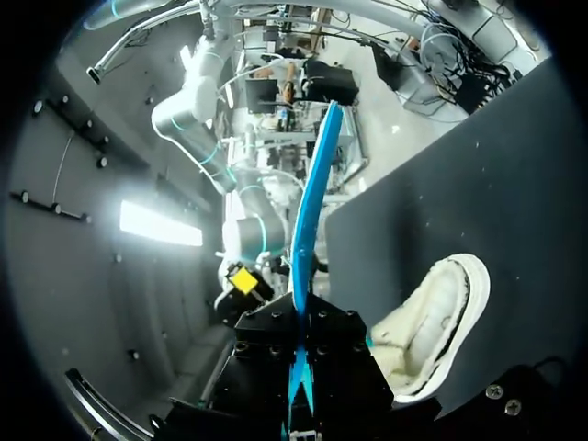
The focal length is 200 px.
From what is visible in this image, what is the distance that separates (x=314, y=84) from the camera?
161.1cm

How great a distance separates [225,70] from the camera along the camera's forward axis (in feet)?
12.801

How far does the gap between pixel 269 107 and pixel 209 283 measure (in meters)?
4.668

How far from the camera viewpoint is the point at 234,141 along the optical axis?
77.47 inches

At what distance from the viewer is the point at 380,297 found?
375mm

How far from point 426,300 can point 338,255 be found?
0.461 metres

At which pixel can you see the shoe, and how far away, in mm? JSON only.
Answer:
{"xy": [431, 319], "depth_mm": 206}

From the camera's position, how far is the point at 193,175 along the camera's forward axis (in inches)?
148.47

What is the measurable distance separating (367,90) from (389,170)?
91.0 cm

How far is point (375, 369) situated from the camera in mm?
55

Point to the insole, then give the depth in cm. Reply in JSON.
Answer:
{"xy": [314, 197], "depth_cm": 9.3}

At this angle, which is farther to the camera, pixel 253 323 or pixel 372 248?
pixel 372 248

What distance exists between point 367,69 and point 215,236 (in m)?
5.039

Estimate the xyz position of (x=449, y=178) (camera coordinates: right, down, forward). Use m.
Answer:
(0.189, -0.061, 0.187)

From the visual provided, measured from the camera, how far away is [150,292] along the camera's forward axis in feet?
7.904

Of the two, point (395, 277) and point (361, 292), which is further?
point (361, 292)

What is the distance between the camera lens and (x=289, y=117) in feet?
7.142

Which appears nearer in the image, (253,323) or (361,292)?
(253,323)

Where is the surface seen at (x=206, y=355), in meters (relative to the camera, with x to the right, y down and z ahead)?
(-2.328, 3.170, 3.607)
